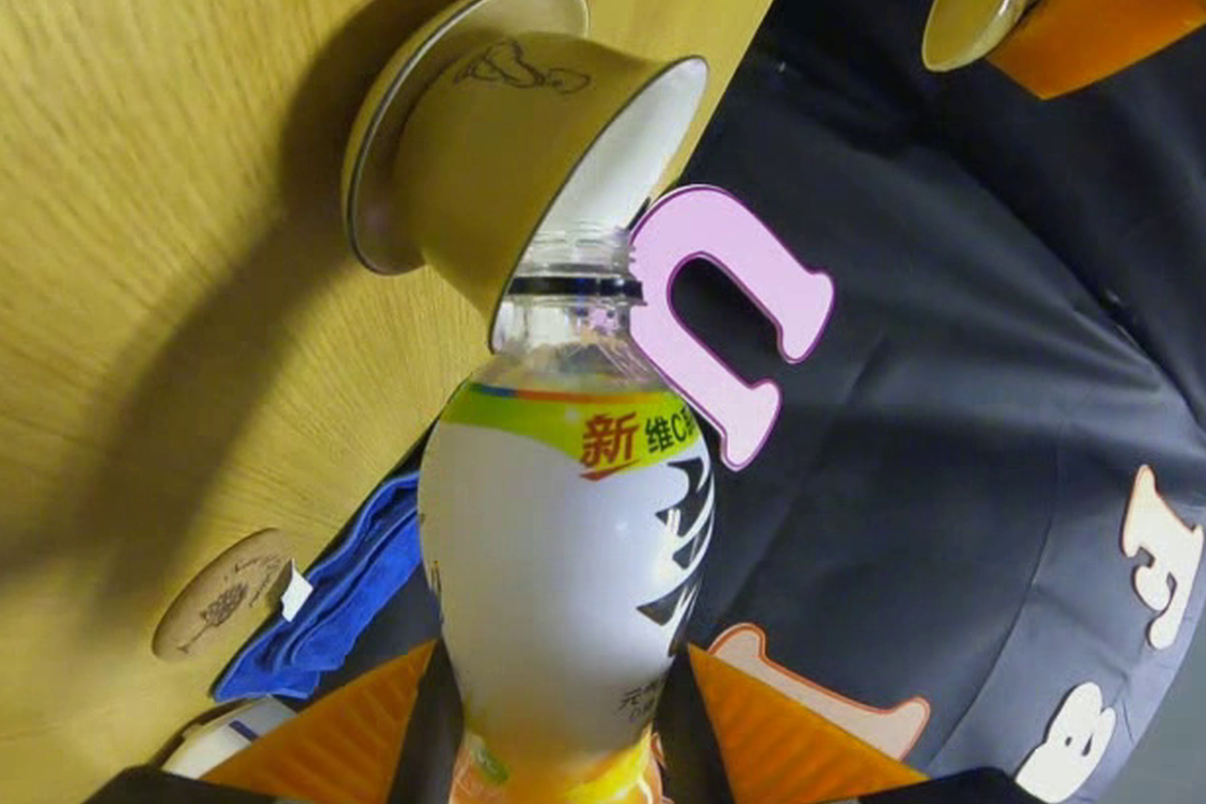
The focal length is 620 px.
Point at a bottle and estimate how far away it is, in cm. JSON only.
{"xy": [569, 461], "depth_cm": 11.5}
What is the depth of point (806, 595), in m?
0.66
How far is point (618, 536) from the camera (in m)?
0.12
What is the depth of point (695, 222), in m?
0.72
